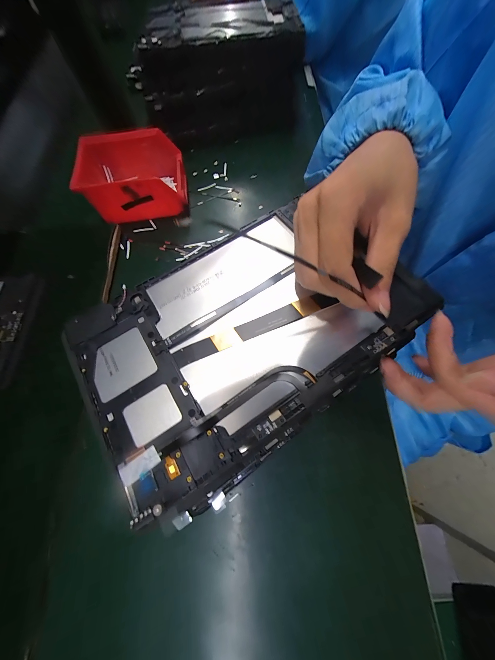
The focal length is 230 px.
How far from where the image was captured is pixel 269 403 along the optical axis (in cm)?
14.8

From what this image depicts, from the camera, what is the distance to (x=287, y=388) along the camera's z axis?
15.0 cm

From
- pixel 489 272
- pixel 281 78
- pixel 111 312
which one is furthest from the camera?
pixel 281 78

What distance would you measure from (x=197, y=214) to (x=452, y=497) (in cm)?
137.8

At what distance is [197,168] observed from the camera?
42.3 cm

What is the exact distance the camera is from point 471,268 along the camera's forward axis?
21.5cm

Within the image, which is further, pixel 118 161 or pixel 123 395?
pixel 118 161

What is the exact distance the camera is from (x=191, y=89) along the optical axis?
1.233ft

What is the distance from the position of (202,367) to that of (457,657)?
53.4 cm

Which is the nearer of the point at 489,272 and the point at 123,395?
the point at 123,395

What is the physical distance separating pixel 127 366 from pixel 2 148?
1.125m

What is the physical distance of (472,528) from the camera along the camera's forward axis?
0.879 m

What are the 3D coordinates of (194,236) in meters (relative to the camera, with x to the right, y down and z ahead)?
(-0.081, -0.144, 0.363)

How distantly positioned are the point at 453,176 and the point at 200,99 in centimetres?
40.7

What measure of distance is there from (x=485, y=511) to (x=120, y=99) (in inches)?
66.24

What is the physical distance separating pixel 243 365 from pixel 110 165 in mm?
436

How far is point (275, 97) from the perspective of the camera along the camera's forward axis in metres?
0.394

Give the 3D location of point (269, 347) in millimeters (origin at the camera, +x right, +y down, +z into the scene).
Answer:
(15, 12, 162)

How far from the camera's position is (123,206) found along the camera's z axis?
1.146 feet

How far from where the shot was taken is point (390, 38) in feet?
0.765

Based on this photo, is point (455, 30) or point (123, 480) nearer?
point (123, 480)

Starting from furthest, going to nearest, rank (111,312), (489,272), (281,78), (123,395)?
(281,78)
(489,272)
(111,312)
(123,395)

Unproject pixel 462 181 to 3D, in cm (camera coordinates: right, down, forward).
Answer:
(17.6, -12.2, 19.2)
